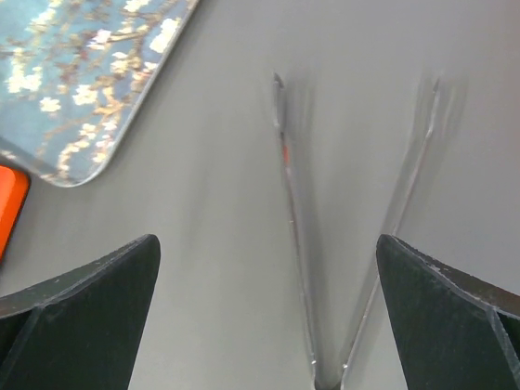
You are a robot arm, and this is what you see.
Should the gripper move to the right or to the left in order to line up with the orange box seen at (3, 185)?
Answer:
left
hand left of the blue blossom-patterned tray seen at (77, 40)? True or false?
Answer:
false
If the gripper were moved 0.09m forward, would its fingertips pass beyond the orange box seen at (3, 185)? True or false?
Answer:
false
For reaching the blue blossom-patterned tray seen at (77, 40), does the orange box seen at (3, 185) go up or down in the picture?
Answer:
up
